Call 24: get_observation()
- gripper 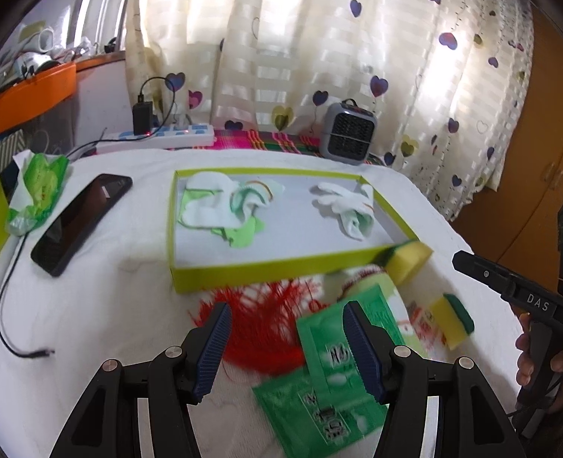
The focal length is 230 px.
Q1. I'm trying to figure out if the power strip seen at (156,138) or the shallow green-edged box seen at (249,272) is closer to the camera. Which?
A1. The shallow green-edged box is closer.

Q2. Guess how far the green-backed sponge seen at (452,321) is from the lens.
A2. I'd say 17.3 cm.

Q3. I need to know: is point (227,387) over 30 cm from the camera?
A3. No.

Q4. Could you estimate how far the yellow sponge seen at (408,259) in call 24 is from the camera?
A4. About 19.8 cm.

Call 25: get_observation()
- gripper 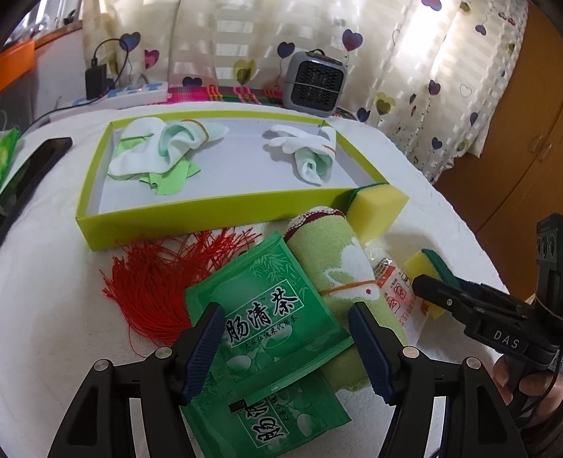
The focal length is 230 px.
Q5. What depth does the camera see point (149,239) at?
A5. Depth: 14.2 cm.

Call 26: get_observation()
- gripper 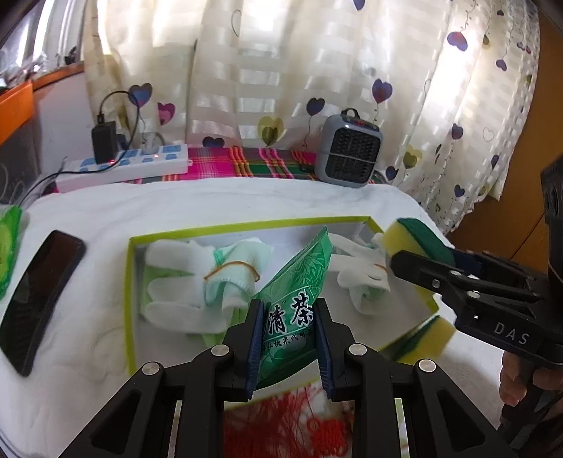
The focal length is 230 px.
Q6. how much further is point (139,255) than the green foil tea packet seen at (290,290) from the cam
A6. Looks like 7.7 cm.

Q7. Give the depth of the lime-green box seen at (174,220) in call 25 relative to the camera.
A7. The lime-green box seen at (174,220) in call 25 sits about 14.0 cm away.

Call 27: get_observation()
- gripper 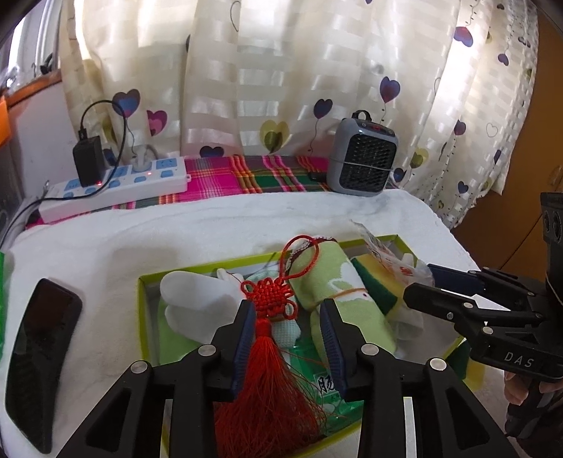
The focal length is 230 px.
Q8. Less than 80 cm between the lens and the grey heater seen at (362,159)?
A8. Yes.

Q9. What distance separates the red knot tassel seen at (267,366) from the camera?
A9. 11.4 cm or so.

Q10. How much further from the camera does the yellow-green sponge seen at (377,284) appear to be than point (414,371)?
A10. It's 10.5 cm deeper.

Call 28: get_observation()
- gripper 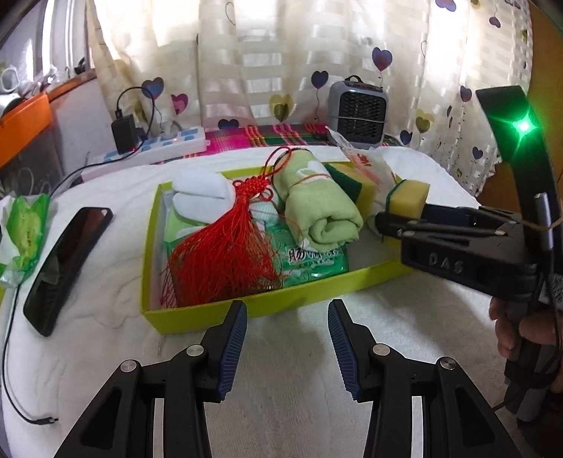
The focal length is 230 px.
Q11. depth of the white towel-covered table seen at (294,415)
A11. Somewhere near 10.7 cm.

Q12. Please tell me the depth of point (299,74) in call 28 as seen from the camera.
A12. 40.7 cm.

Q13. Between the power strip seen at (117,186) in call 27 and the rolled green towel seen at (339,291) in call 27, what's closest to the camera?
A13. I'd say the rolled green towel.

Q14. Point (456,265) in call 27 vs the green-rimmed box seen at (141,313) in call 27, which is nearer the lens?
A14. The green-rimmed box seen at (141,313) in call 27, by the look of it.

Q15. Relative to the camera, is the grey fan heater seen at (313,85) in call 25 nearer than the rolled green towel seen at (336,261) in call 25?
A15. No.

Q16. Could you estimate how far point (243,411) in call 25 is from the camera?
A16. Somewhere near 8.4 cm.

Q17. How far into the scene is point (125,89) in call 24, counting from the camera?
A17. 35.9 cm from the camera.

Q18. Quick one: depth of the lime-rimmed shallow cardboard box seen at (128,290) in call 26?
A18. Estimated at 14.2 cm.

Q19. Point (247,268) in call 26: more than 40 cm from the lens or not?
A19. No.

